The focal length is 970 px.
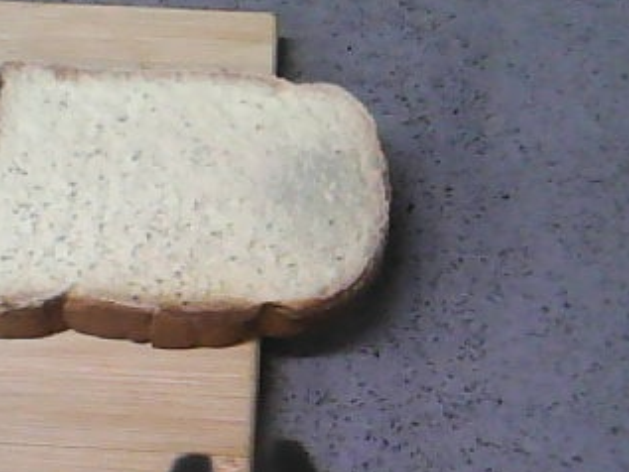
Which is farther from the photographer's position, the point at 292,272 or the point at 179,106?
the point at 179,106

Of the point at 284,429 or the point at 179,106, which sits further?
the point at 179,106

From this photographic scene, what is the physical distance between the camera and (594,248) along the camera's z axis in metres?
0.350

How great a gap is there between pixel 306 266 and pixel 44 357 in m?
0.085

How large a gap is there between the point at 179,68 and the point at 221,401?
0.147 metres

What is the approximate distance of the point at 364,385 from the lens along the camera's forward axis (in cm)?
31.0

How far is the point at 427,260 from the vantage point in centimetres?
34.3

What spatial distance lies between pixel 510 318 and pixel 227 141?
0.364ft

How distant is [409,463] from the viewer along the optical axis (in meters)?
0.294

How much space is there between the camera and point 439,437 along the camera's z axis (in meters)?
0.300

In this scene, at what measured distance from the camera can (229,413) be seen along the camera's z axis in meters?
0.284

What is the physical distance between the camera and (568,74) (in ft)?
1.338

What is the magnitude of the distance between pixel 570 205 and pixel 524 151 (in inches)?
1.15

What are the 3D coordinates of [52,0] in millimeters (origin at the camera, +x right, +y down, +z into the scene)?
(-114, -103, 421)

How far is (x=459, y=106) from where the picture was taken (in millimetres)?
393

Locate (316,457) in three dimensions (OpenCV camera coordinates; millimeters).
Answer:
(1, 66, 293)

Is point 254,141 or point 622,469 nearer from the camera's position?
point 622,469

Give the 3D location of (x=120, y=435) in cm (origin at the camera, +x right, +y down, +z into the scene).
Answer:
(-5.6, 5.8, 27.8)

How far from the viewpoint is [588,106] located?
0.397 m

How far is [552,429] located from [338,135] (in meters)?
0.116

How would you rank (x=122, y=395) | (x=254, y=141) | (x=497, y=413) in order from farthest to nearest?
1. (x=254, y=141)
2. (x=497, y=413)
3. (x=122, y=395)

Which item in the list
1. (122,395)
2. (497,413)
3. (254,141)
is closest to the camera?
(122,395)
